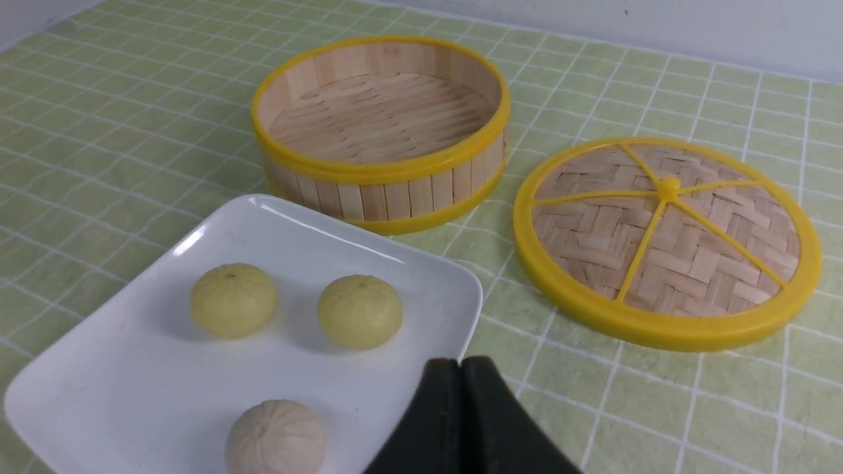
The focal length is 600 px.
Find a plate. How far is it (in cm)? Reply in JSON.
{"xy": [127, 402], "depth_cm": 38.0}
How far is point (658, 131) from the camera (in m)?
0.575
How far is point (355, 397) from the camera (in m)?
0.373
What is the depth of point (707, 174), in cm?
47.5
